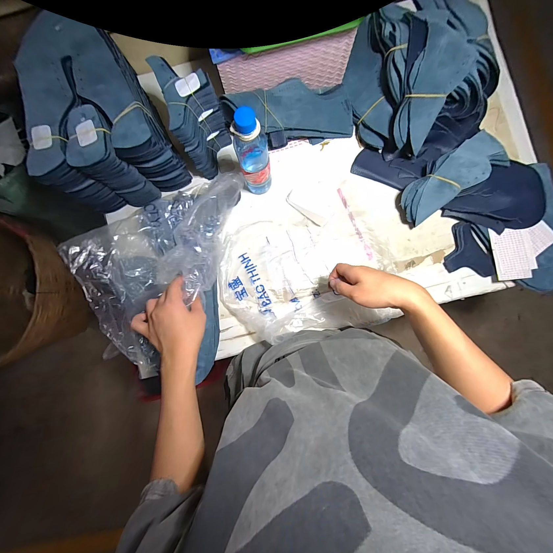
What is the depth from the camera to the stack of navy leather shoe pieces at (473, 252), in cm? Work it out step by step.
Opposite edges: (476, 225), (476, 274)
Real size across the line of sight ≈ 10.6 cm
Size in the image = 274 - 225 = 49 px
Focal length ≈ 240 px
Depth = focal length * real size / size in the image = 240 * 10.6 / 49 = 51.9 cm
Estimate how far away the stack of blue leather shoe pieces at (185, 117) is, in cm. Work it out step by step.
Opposite edges: (165, 60), (204, 177)
Real size across the line of sight ≈ 25.1 cm
Size in the image = sqrt((204 - 165)^2 + (177 - 60)^2) = 123 px
Depth = focal length * real size / size in the image = 240 * 25.1 / 123 = 49.0 cm
